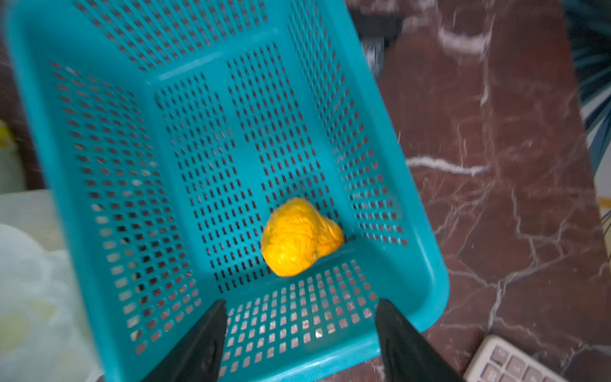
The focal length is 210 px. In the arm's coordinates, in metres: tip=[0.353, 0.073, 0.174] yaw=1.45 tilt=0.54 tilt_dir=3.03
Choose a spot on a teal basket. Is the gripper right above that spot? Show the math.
Teal basket: at (204, 110)
Spot straight below the gripper: (301, 256)
Gap right in the image ~ -0.125 m
Gap up in the image ~ 0.155 m
Image right, in the arm's axes = (cos(yaw), sin(yaw)) = (cos(1.45), sin(1.45)) = (0.121, 0.993)
Image up, in the arm's axes = (-sin(yaw), cos(yaw)) = (-0.993, 0.121)
Move = gap right * image right + gap up * image up = -0.125 * (0.121, 0.993) + 0.155 * (-0.993, 0.121) = (-0.169, -0.105) m
New position = tip + move = (0.353, 0.073) + (-0.169, -0.105) = (0.184, -0.032) m
Distance to move = sqrt((-0.169)**2 + (-0.105)**2) = 0.199 m
Lined up (within 0.02 m)? 0.199 >= 0.02, so no
